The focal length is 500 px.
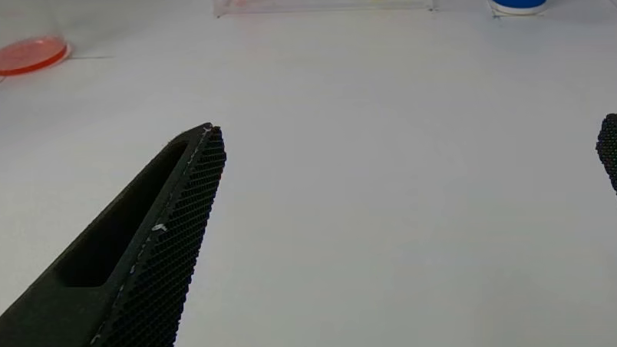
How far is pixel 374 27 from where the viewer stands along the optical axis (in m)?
0.50

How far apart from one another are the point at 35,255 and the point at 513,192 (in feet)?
0.94

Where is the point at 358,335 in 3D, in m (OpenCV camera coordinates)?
(0.025, 0.077, 0.241)

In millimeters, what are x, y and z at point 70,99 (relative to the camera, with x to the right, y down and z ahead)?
(-197, -62, 443)

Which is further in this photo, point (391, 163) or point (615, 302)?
point (391, 163)

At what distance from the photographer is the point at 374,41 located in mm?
471

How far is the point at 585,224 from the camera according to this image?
0.898 feet

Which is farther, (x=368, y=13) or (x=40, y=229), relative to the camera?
(x=368, y=13)

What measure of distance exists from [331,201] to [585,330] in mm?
157

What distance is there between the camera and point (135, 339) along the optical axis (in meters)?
0.08

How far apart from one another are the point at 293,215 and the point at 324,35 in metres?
0.25

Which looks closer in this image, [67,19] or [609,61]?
[609,61]

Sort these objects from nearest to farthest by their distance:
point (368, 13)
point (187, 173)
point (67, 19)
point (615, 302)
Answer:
point (187, 173)
point (615, 302)
point (368, 13)
point (67, 19)

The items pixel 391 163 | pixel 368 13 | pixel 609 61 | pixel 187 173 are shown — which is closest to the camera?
pixel 187 173

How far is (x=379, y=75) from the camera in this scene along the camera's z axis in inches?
16.65

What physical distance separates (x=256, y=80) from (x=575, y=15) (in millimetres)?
330

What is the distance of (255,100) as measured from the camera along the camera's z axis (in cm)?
41.4

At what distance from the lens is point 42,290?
3.27 inches

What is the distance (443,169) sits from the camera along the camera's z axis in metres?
0.32

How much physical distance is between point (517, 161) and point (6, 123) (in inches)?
15.42

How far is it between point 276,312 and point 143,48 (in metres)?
0.35

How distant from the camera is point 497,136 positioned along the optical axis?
1.127ft

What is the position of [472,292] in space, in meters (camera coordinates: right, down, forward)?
(0.084, 0.061, 0.250)
